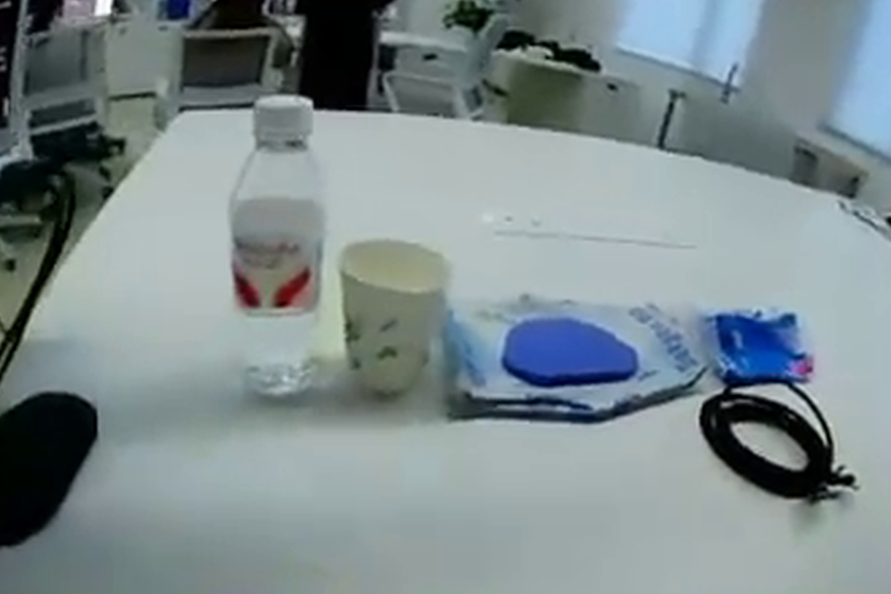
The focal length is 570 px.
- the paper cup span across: 2.3 inches.
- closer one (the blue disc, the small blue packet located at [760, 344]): The blue disc.
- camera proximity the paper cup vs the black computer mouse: The black computer mouse.
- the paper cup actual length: 3.7 inches.
